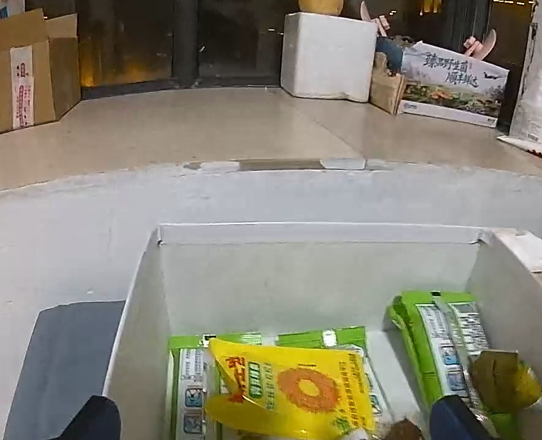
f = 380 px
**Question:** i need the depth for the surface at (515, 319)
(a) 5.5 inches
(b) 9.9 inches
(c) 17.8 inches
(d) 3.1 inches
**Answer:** (b) 9.9 inches

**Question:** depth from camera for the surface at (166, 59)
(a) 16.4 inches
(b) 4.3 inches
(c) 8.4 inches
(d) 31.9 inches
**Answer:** (d) 31.9 inches

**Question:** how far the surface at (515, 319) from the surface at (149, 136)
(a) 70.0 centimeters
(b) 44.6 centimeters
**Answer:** (b) 44.6 centimeters

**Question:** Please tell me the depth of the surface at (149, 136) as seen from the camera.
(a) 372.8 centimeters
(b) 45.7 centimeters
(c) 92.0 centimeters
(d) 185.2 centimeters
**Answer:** (b) 45.7 centimeters

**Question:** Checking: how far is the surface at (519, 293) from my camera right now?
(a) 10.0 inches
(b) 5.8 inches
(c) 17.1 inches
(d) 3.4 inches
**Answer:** (a) 10.0 inches

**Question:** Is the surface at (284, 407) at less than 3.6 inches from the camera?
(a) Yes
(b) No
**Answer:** (b) No

